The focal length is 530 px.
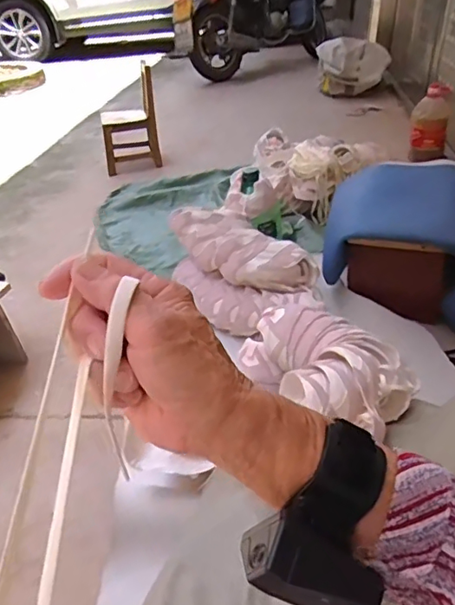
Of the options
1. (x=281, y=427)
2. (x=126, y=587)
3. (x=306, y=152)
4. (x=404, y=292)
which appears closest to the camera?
(x=281, y=427)

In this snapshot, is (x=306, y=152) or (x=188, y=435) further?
(x=306, y=152)

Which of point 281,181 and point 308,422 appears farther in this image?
point 281,181

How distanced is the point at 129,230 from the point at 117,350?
200.9cm

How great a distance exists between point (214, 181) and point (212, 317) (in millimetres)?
1269

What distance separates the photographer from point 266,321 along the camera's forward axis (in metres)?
1.087

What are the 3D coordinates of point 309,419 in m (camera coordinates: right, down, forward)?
(0.043, 0.062, 0.282)

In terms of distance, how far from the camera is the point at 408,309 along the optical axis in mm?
1884

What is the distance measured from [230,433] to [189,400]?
2.9 cm

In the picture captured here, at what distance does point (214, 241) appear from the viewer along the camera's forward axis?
1.461 m

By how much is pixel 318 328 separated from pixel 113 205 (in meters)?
1.624

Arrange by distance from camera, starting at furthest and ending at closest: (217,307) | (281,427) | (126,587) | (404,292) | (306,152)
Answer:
(306,152) → (404,292) → (217,307) → (126,587) → (281,427)

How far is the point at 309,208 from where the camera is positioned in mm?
2156

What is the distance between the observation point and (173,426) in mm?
276

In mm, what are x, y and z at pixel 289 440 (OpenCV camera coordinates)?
(32, 71, 274)

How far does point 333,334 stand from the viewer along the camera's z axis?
100.5cm

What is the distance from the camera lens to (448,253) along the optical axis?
1392 millimetres

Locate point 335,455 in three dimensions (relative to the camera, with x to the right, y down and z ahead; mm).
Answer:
(56, 79, 275)

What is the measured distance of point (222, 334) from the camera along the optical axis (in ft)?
4.926

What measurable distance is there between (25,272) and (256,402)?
1.795m

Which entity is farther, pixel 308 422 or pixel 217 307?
pixel 217 307

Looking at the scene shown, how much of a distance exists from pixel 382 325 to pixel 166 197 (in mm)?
1330

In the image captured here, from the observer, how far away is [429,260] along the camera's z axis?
1.720 m
